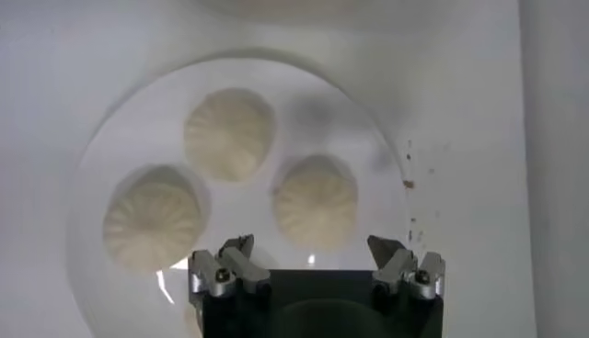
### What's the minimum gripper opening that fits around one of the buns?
Width-wise, one of the buns comes in at 0.09 meters.

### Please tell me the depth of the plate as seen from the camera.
Looking through the camera, the plate is about 0.27 meters away.

